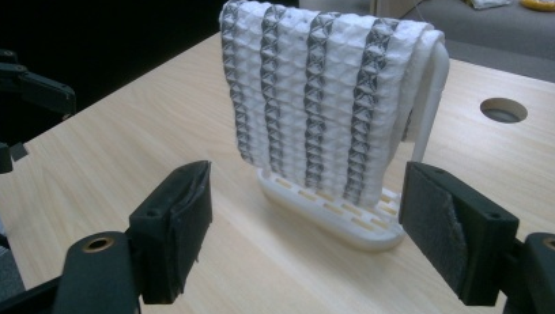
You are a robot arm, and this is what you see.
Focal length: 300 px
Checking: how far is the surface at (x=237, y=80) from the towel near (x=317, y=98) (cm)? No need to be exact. Best guess: 7 cm.
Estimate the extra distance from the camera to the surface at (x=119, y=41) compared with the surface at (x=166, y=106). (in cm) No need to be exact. It's 54 cm deeper.
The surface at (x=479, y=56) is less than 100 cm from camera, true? no
